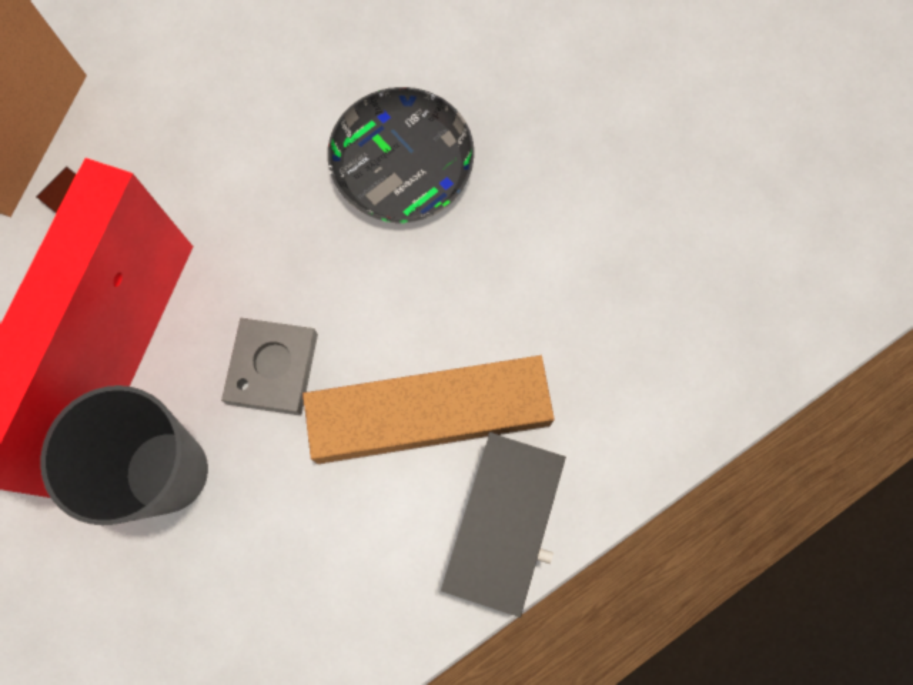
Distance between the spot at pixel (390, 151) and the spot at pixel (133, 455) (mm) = 300
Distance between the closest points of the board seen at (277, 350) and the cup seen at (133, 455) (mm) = 31
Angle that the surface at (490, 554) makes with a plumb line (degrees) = 90
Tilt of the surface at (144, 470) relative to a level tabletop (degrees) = 0
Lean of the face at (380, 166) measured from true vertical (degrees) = 90
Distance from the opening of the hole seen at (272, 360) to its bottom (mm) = 9
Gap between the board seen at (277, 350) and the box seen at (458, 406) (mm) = 4
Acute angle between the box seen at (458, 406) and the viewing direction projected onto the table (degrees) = 81
